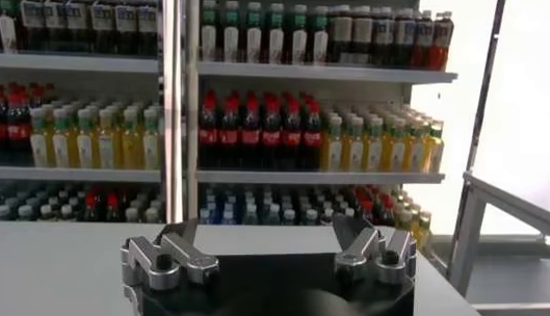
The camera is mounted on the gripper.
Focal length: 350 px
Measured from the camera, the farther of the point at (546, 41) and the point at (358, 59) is the point at (546, 41).
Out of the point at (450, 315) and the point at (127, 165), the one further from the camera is the point at (127, 165).
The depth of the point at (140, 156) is 113.8 cm.
